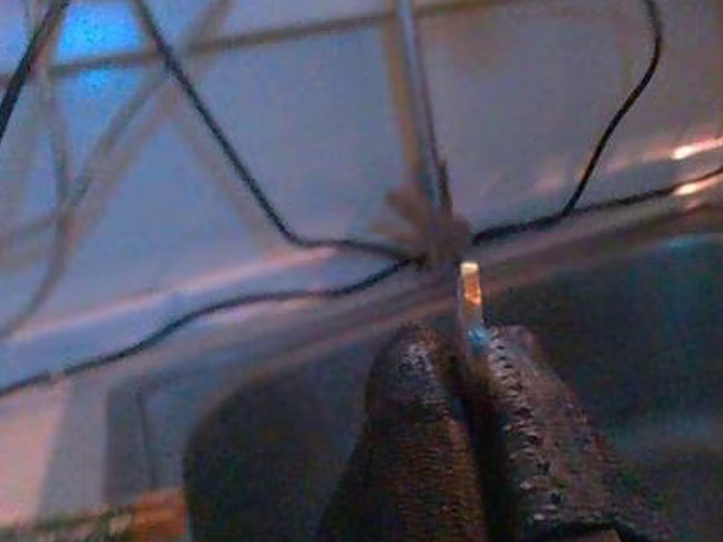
> Can you tell how far pixel [521, 264] is from the camera? Report lengths in centimeters.
54.8 cm
> Distance of pixel [429, 456] from the lens? Report lengths in centimeters.
6.6 cm
> What's the camera's distance to pixel [690, 249]? Report lengths in centimeters.
52.5 cm
> Find the distance between pixel [137, 365] and the camera. Report lengths in centimeters.
47.5 cm
